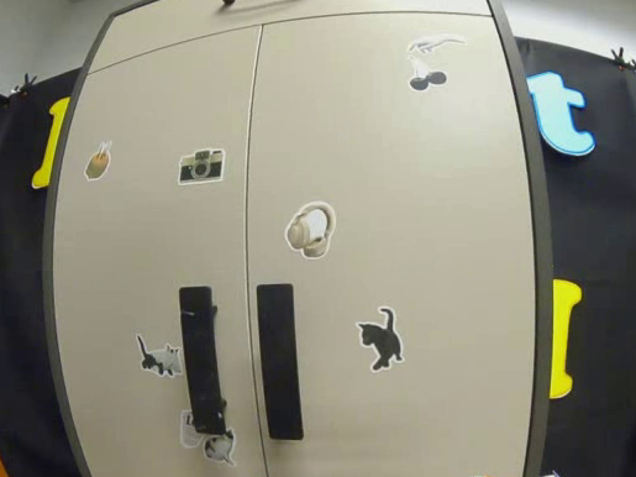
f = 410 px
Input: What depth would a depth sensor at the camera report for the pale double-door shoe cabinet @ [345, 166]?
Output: around 339 mm
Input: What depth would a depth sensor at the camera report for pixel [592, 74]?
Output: around 793 mm
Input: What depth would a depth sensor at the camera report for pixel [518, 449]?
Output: around 271 mm
